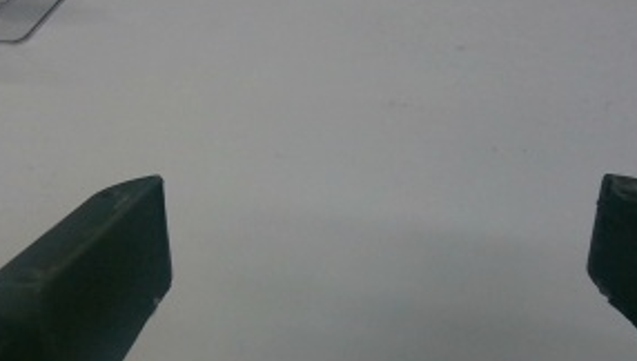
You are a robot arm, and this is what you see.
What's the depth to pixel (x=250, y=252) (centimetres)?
19.3
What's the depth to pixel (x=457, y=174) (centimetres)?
20.0
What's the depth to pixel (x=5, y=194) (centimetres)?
23.0
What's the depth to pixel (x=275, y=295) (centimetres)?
18.1
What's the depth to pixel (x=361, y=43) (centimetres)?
25.8
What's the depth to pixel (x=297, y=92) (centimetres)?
24.3
